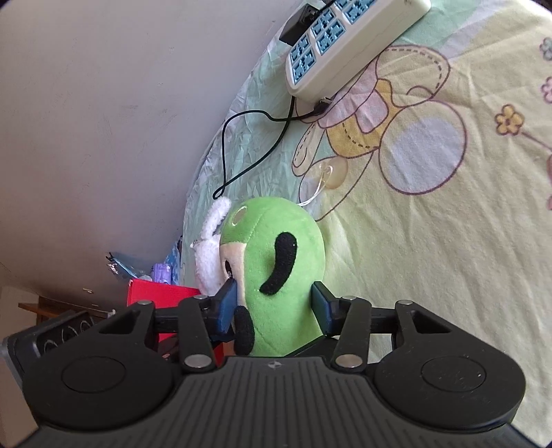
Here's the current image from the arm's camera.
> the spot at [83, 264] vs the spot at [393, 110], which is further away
spot at [83, 264]
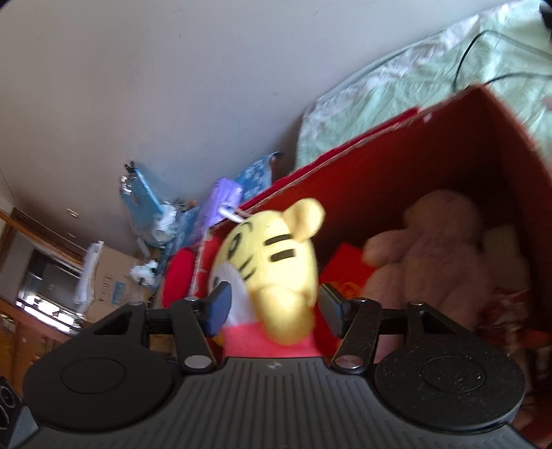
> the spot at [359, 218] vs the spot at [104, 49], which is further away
spot at [104, 49]
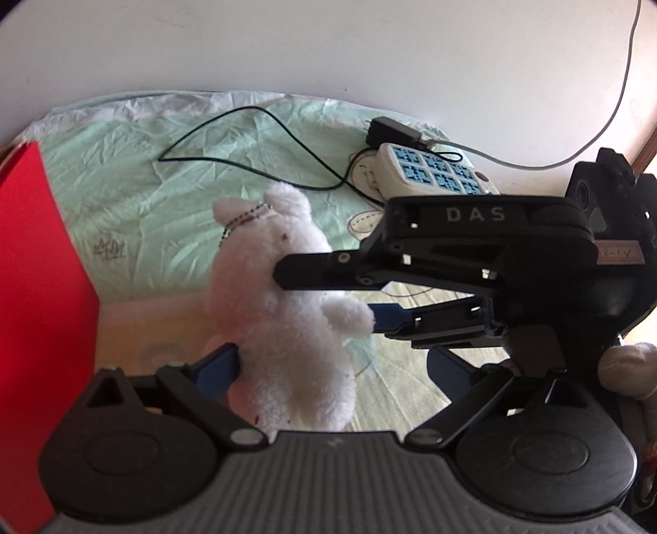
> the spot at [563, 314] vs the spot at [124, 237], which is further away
spot at [124, 237]
